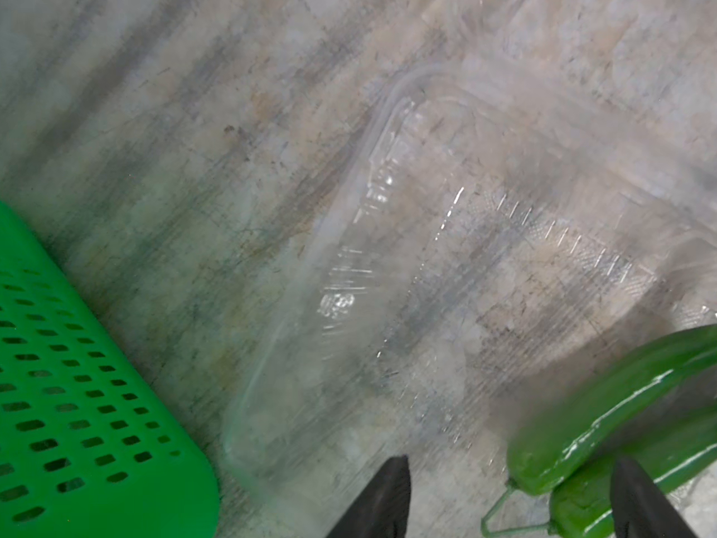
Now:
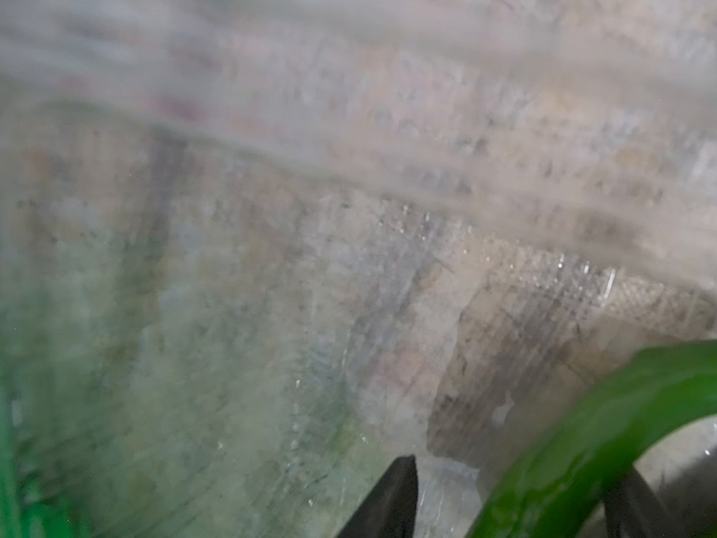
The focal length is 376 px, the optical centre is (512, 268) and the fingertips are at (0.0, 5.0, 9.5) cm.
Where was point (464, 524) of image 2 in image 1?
[498, 422]
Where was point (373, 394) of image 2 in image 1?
[454, 317]
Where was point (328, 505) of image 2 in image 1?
[388, 398]
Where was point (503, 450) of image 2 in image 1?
[534, 371]
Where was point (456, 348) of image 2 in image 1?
[522, 297]
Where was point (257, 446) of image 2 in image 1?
[349, 342]
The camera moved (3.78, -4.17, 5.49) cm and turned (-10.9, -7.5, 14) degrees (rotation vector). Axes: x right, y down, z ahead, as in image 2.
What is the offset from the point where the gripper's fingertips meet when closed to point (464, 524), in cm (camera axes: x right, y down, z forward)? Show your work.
In image 1: (498, 422)
Lens distortion: small
Without the rotation = (498, 422) rotated by (10.9, 7.5, -14) degrees = (574, 338)
Disparity in y = 338 - 524 = -186 px
Pixels from centre = 338 - 268 = 70 px
Depth = (focal length * move down - pixels from centre * move ahead) / disparity = (376 * (-4.17) - 70 * 5.49) / (-186) = (-1567.92 - 384.3) / (-186) = -1952.22 / (-186) = 10.5 cm
Right of the camera: about -1.3 cm
Down from the camera: about 6.7 cm
Offset = (right, down, depth) - fingertips = (-1.3, 6.7, 10.5) - (0.0, 5.0, 9.5) = (-1.3, 1.7, 1.0) cm
Between the fingers? no
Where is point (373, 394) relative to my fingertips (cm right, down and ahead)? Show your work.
In image 1: (454, 317)
Lens distortion: small
Without the rotation = (454, 317) rotated by (10.9, 7.5, -14) degrees = (508, 252)
Disparity in y = 252 - 394 = -142 px
Pixels from centre = 252 - 268 = -16 px
Depth = (focal length * move down - pixels from centre * move ahead) / disparity = (376 * (-4.17) - (-16) * 5.49) / (-142) = (-1567.92 - (-87.84)) / (-142) = -1480.08 / (-142) = 10.4 cm
Right of the camera: about -3.9 cm
Down from the camera: about 3.3 cm
Offset = (right, down, depth) - fingertips = (-3.9, 3.3, 10.4) - (0.0, 5.0, 9.5) = (-3.9, -1.7, 0.9) cm
Between the fingers? no
